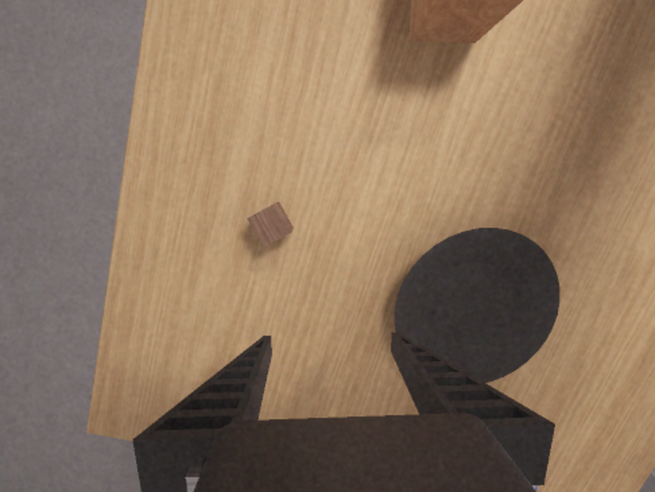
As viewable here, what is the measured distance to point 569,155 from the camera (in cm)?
22.8

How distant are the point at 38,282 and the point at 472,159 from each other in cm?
139.3

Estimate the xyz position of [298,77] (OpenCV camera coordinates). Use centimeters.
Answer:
(-2.2, -12.4, 20.1)

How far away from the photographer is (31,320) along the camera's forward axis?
974 mm

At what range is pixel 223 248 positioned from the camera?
221mm

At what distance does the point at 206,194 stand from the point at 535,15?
0.280 m

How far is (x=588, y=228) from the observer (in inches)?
9.54

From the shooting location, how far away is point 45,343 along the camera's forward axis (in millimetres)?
995

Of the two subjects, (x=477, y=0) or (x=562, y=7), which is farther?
(x=562, y=7)

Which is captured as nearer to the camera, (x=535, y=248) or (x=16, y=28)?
(x=535, y=248)

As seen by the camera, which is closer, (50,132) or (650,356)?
(650,356)

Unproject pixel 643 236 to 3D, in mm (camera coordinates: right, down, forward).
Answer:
(280, -8, 248)

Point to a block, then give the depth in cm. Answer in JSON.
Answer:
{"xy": [271, 224], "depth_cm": 19.6}

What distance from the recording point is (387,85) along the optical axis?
0.207 m

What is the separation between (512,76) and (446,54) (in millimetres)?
55

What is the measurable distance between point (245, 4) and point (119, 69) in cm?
97.1

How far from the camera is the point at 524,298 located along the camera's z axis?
0.793ft

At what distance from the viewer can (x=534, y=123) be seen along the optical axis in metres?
0.221

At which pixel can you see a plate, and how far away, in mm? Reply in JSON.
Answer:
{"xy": [480, 301], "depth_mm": 244}
